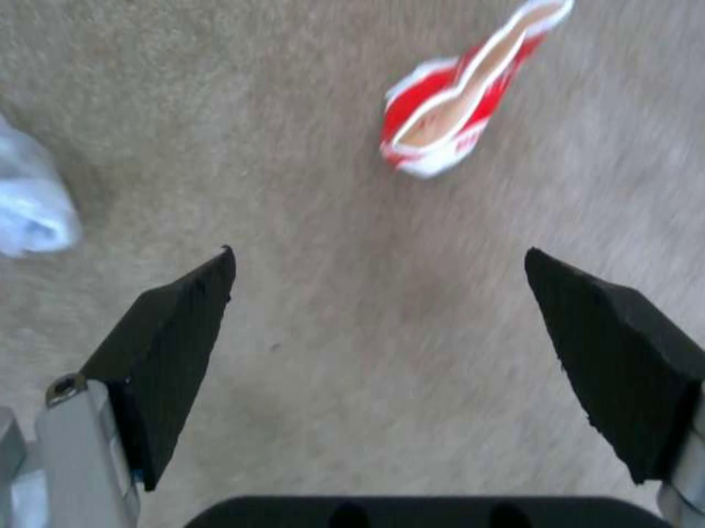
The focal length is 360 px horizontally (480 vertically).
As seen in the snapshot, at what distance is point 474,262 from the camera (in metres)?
0.363

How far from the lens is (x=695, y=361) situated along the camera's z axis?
0.072 m

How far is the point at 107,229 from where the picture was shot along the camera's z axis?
323mm

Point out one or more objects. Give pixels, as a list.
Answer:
- crushed red-white paper cup (470, 121)

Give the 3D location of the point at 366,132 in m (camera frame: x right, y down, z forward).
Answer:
(0.015, -0.099, 0.356)

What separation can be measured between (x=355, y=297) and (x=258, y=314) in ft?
0.310

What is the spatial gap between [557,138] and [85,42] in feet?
1.552

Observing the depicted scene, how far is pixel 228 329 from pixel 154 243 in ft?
0.297

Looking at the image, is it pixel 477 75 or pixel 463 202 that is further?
pixel 463 202

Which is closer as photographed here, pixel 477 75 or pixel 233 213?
pixel 477 75

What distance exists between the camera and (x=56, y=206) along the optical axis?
266mm

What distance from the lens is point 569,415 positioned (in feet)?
1.217

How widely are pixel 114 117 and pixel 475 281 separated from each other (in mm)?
367

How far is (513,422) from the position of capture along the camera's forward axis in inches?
14.32

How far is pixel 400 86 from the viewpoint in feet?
1.158

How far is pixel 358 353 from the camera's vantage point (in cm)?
34.8

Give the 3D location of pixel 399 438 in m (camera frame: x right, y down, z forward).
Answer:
(0.047, 0.130, 0.350)
